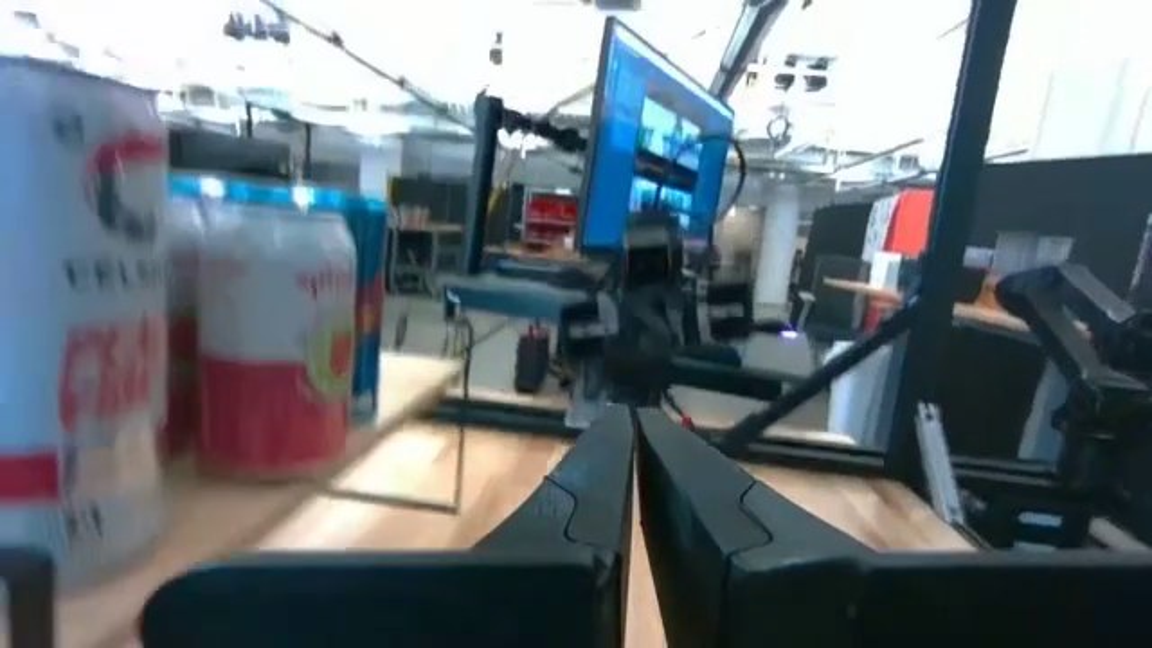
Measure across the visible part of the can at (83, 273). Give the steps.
Physical span: about 14.9 cm
Edges: (83, 74), (83, 580)
Span in the image = 580 - 74 = 506 px
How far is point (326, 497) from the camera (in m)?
0.553
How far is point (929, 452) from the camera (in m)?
0.707
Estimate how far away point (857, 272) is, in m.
3.500
